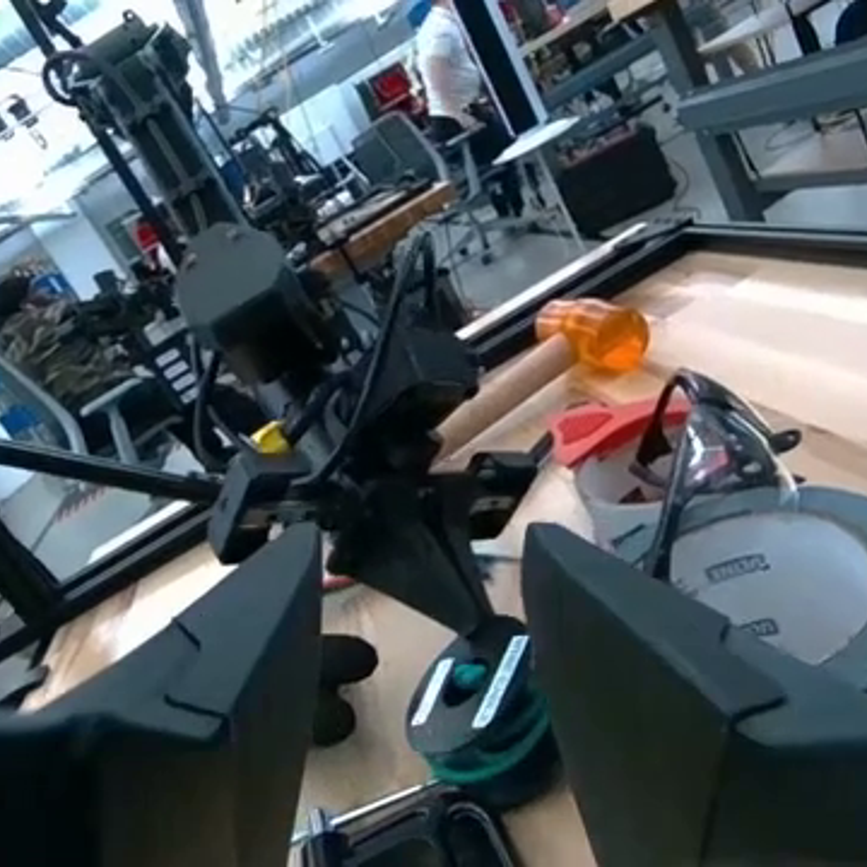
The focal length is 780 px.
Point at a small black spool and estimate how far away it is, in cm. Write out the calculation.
Pixel: (480, 723)
Edges: (455, 639), (499, 807)
Size in pixels = sqrt((499 - 455)^2 + (807 - 639)^2) = 174 px
True size: about 7.1 cm
Depth = focal length * true size / size in pixels = 780 * 7.1 / 174 = 31.8 cm
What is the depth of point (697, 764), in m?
0.064
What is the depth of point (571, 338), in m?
0.610
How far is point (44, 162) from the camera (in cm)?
484.3
